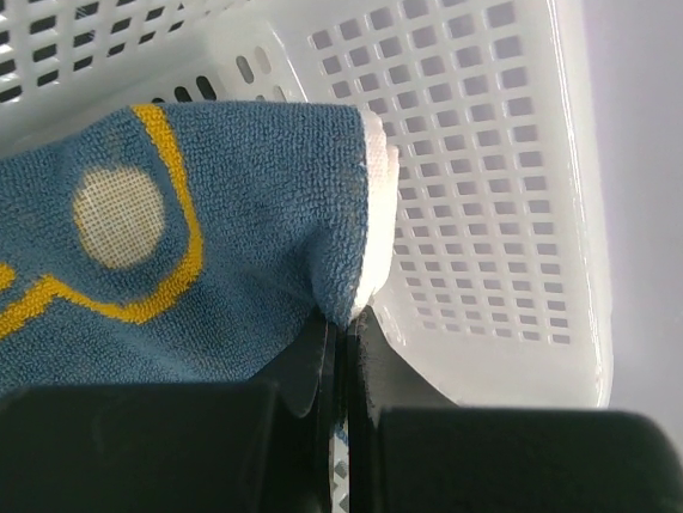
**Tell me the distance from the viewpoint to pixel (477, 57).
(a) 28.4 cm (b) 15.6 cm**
(b)

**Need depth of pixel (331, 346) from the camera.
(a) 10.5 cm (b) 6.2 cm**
(a)

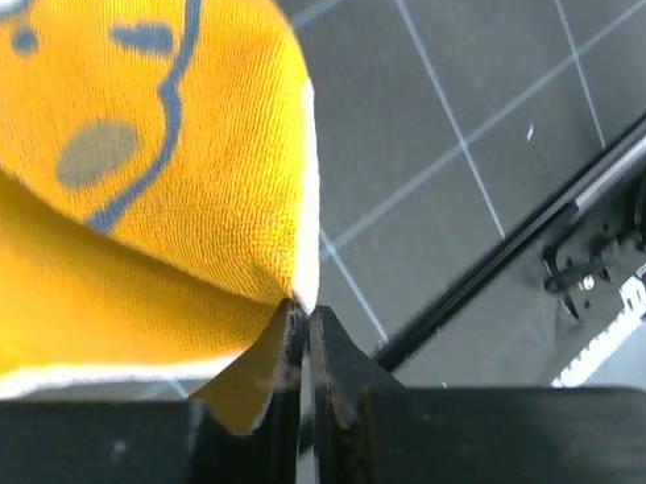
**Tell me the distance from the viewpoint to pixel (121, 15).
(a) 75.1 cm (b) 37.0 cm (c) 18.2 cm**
(c)

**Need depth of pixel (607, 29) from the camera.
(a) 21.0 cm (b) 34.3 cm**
(b)

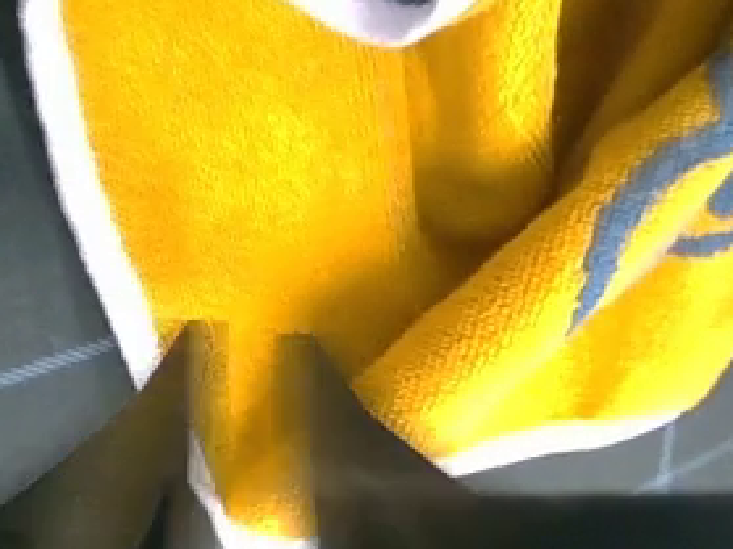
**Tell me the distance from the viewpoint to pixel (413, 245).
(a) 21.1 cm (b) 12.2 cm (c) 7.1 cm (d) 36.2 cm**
(a)

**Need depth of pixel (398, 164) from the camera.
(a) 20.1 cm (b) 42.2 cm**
(a)

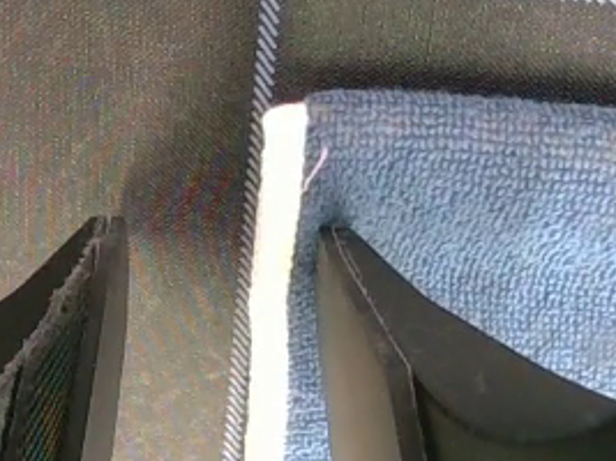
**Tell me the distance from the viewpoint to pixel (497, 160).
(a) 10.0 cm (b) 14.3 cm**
(b)

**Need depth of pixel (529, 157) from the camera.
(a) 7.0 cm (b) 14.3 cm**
(b)

